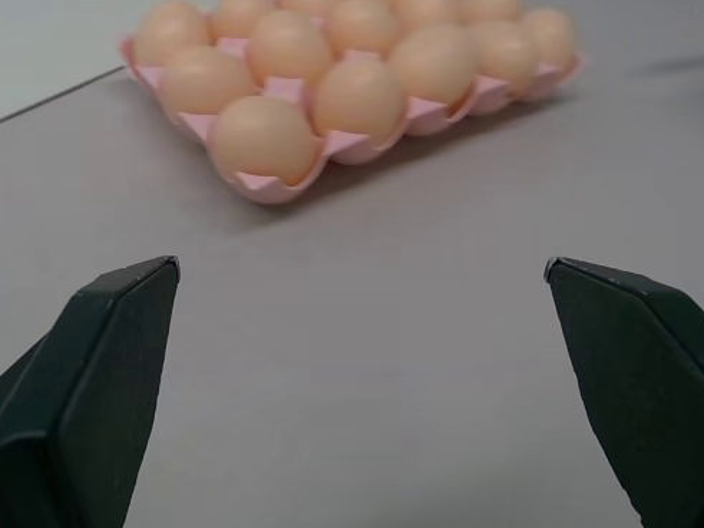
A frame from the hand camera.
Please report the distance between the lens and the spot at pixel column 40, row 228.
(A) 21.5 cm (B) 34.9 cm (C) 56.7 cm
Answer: A
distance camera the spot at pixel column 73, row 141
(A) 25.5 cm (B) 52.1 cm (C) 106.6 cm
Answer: A
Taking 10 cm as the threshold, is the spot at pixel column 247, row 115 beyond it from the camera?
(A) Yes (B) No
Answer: A
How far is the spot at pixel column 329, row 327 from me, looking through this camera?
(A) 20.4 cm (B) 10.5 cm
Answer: A
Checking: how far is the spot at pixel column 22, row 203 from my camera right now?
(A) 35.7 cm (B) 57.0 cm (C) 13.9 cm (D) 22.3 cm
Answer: D
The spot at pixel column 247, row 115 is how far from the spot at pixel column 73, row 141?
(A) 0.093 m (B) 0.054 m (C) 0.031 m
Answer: A
